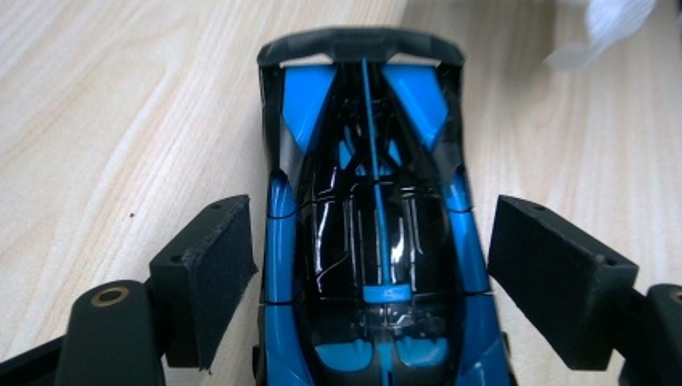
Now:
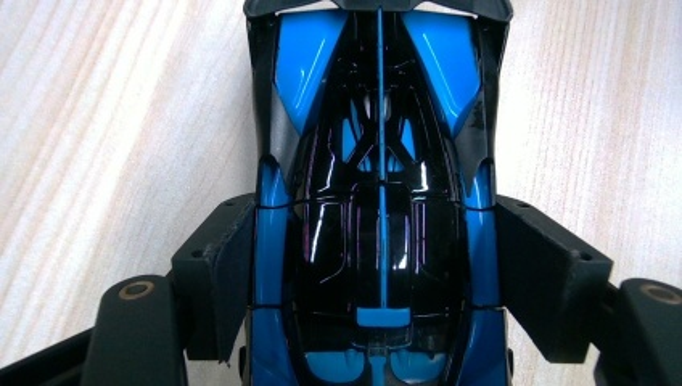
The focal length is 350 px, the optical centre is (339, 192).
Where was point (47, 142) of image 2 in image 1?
out of view
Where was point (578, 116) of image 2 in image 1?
hidden
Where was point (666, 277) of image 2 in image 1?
hidden
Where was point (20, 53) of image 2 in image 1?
out of view
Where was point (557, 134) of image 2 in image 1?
hidden
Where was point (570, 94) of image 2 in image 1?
hidden
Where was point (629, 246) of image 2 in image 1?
hidden
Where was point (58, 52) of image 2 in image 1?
out of view
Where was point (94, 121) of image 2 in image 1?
out of view
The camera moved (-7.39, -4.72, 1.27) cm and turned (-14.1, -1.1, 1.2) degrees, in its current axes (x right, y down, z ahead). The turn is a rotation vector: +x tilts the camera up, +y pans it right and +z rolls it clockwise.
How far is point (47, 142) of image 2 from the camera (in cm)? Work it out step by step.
Same point in image 1: out of view, so can't triangulate
Depth ≈ 11.5 cm
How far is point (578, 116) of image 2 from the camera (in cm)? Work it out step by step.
Same point in image 1: hidden, so can't triangulate
Depth ≈ 12.1 cm
